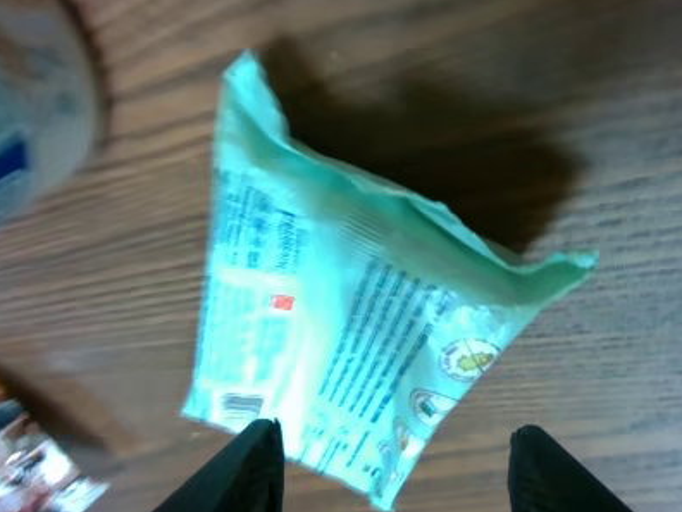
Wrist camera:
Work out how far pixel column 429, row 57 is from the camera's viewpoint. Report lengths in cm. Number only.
11.0
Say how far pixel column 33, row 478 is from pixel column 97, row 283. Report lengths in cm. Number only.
10.9
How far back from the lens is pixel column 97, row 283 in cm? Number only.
19.0
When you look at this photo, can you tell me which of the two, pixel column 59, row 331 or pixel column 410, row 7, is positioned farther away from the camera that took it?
pixel column 59, row 331
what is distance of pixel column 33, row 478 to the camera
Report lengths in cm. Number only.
24.4
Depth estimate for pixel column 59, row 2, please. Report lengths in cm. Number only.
12.9
